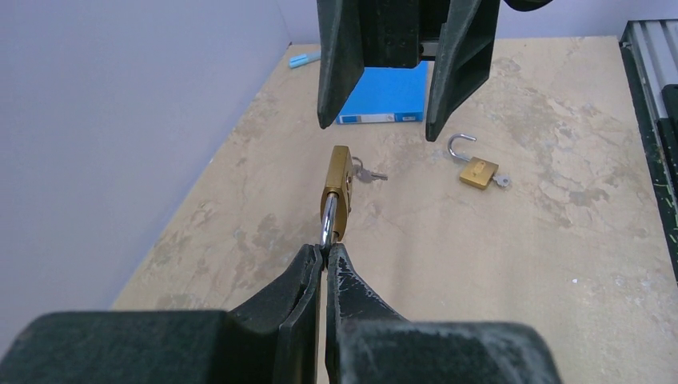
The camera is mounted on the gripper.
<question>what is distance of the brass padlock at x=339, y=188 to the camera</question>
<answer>154 mm</answer>
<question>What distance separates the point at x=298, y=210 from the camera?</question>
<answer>545 mm</answer>
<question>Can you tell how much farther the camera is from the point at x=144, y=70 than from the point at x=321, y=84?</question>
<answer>333 mm</answer>
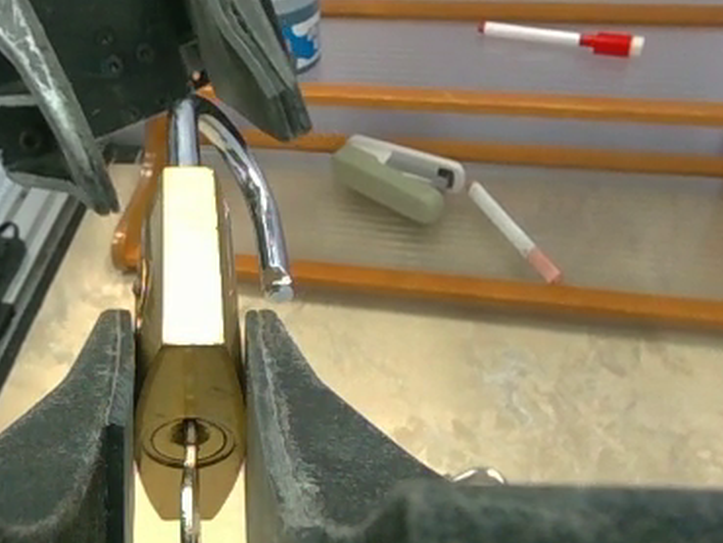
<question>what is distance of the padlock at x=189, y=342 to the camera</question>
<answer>113 mm</answer>
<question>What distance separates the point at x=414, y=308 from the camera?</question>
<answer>663 mm</answer>
